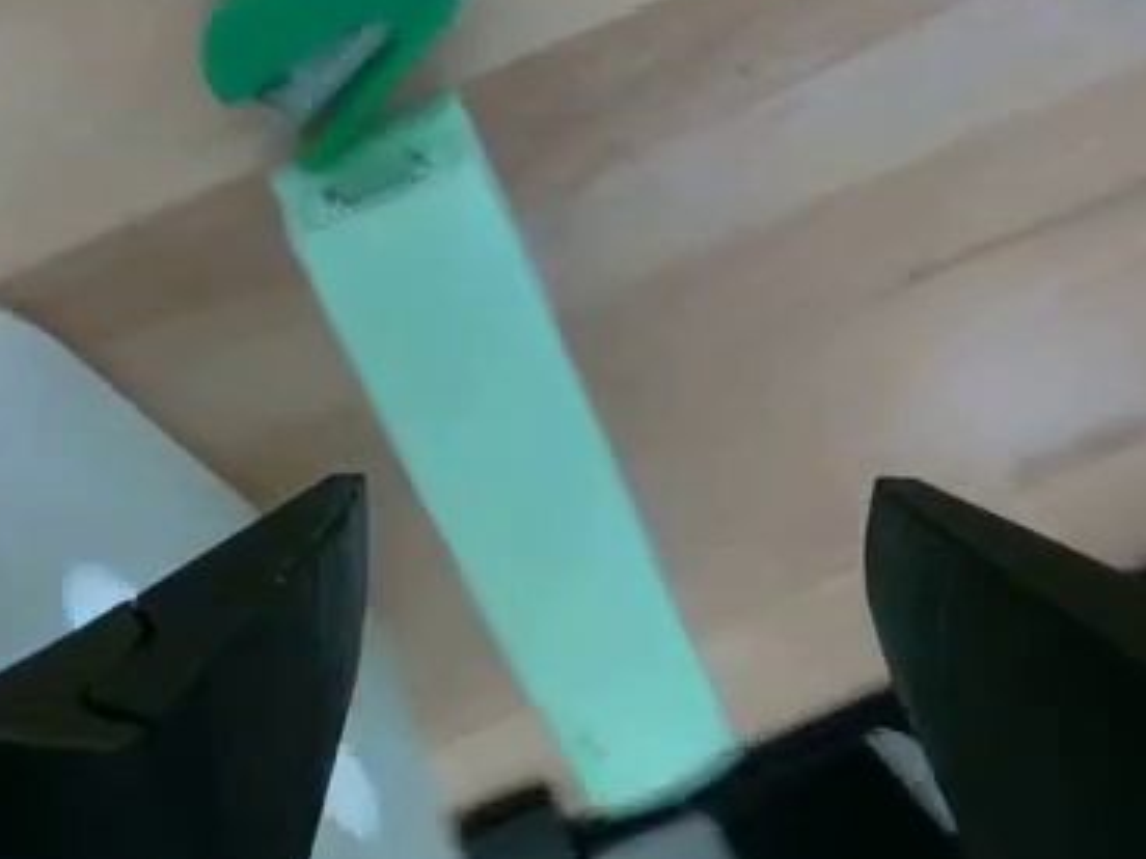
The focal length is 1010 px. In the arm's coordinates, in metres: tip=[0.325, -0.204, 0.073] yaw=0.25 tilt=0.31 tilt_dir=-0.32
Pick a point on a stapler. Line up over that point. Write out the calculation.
Stapler: at (487, 462)
Spot straight below the gripper: (521, 340)
Error right in the image: about -0.006 m
Error up in the image: about -0.017 m
Image right, in the arm's axes = (cos(yaw), sin(yaw)) = (cos(0.25), sin(0.25)) = (0.969, 0.247)
Image up, in the arm's axes = (-sin(yaw), cos(yaw)) = (-0.247, 0.969)
Move = error right * image right + error up * image up = -0.006 * (0.969, 0.247) + (-0.017) * (-0.247, 0.969) = (-0.002, -0.018) m
Target = tip + move = (0.325, -0.204) + (-0.002, -0.018) = (0.323, -0.222) m
Length of the move = sqrt((-0.002)^2 + (-0.018)^2) = 0.018 m
Lined up before the move (within 0.02 m)? 0.018 < 0.02, so yes
